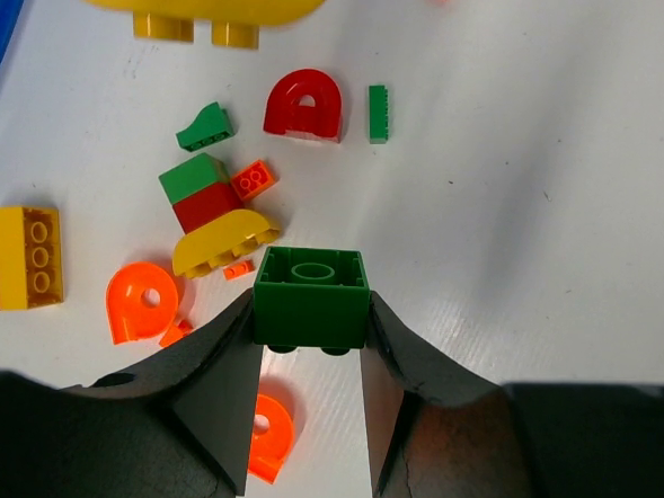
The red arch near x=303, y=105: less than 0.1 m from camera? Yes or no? no
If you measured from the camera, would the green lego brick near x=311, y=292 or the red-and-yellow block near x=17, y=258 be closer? the green lego brick
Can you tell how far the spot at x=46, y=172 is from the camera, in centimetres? 29.7 cm
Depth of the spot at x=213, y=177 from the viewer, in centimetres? 25.4 cm
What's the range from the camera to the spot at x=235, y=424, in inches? 4.0 in
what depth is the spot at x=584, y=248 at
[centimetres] 26.5 cm
